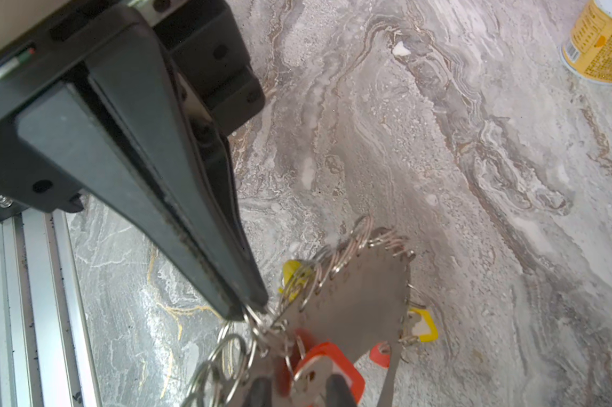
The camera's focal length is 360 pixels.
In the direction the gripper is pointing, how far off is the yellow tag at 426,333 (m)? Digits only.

0.133

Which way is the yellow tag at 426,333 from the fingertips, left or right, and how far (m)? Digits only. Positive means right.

+0.100

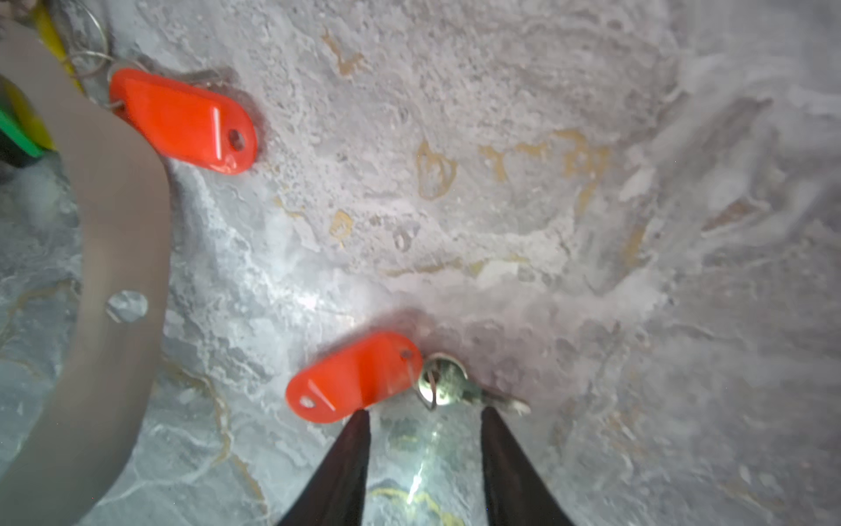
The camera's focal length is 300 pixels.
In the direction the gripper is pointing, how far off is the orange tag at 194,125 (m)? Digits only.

0.035

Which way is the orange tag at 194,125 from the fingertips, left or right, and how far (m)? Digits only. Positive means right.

-0.068

